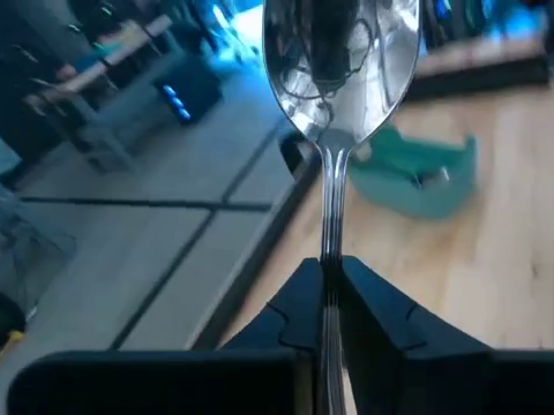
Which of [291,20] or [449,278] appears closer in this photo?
[291,20]

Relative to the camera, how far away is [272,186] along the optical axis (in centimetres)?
233.4

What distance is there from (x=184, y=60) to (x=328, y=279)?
3992mm

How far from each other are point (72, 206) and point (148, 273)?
1820 millimetres

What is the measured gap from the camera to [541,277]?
31.8 centimetres

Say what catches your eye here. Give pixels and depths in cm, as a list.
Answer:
- spoon (339, 52): 9.5 cm

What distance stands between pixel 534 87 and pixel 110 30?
12.767 feet

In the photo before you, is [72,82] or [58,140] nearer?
[72,82]

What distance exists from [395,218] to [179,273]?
1.823m

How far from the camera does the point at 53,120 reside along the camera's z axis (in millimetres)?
3591

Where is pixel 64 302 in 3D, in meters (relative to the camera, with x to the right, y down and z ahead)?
(-1.337, 0.600, 2.413)

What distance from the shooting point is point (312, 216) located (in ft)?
1.726

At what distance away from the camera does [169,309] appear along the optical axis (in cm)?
192.1

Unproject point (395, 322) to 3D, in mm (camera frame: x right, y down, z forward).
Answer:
(21, 21, 66)

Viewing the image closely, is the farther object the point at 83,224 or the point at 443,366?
the point at 83,224

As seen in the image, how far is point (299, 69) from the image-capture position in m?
0.098

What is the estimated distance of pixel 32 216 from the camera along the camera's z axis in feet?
8.925

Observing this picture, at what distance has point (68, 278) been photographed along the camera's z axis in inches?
102.72
